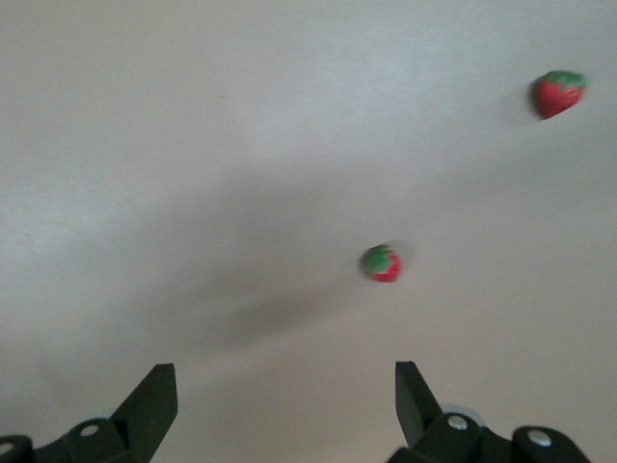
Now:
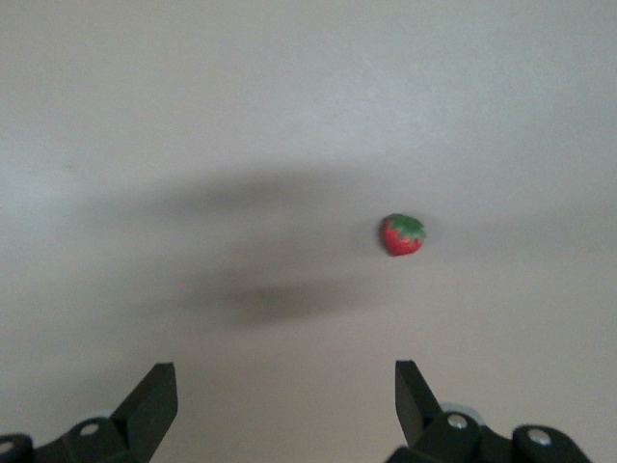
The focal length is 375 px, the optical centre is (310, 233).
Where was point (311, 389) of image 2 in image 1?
[485, 272]
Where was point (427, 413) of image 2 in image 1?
on the gripper
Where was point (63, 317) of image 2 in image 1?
[239, 249]
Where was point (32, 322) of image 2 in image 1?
[212, 260]
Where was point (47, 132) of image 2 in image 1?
[204, 67]
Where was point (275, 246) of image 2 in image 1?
[434, 133]
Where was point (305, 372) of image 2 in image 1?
[477, 256]
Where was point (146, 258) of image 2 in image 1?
[311, 172]
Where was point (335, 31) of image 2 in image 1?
out of view
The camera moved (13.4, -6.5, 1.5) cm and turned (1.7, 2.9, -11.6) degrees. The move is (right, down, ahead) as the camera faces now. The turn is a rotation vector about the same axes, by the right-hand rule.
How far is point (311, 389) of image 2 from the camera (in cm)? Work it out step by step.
In image 1: (485, 272)
Lens distortion: small
With the camera's turn undone = (485, 272) rotated by (-1.7, -2.9, 11.6) degrees = (451, 314)
Disparity in x = 451 - 311 = 140 px
Pixels from centre = 451 - 310 = 141 px
Depth = (focal length × move right - pixels from centre × move ahead) / disparity = (375 × 13.4 - 141 × 1.5) / 140 = (5025 - 211.5) / 140 = 4813.5 / 140 = 34.4 cm
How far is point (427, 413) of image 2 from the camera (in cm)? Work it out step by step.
In image 1: it moves with the camera, so can't triangulate
Estimated depth ≈ 11.3 cm
